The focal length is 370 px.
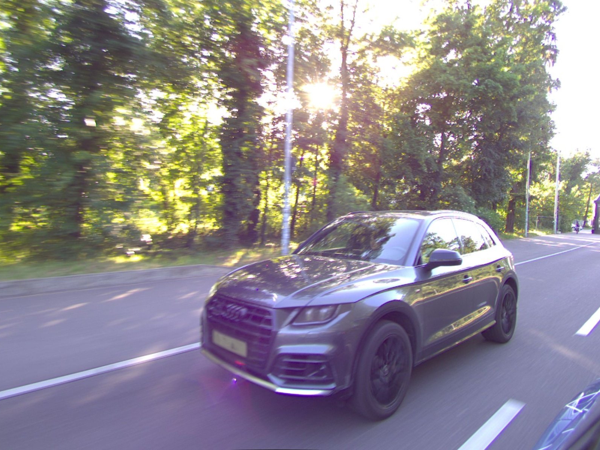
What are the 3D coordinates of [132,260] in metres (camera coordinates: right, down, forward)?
(-5.18, 1.06, 11.19)

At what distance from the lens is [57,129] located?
826 cm

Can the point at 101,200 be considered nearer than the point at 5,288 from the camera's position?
No

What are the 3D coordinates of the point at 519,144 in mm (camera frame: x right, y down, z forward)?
(15282, -5423, 26892)

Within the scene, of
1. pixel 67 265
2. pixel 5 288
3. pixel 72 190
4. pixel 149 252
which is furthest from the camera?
pixel 149 252

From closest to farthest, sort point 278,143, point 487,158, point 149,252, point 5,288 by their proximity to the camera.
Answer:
point 5,288
point 149,252
point 278,143
point 487,158

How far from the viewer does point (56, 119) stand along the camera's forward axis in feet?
27.7

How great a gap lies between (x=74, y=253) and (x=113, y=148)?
3.28 metres

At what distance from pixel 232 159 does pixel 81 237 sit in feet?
19.4

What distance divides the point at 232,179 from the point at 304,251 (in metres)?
9.56

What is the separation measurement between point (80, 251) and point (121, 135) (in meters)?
3.06

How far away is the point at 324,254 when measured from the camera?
387 centimetres

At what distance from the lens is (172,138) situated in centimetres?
1690

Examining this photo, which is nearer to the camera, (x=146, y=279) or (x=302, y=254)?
(x=302, y=254)

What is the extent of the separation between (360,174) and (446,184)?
10.5 meters

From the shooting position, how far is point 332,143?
15.5 meters

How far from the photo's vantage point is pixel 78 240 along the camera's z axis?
927 centimetres

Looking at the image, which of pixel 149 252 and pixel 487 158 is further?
pixel 487 158

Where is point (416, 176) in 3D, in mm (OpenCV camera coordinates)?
(7000, -2839, 22927)

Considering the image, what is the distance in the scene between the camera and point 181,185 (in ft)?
62.5

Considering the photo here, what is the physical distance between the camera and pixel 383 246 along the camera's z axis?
16.6ft

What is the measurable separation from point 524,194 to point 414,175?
19769 millimetres

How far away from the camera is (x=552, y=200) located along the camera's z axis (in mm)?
50327
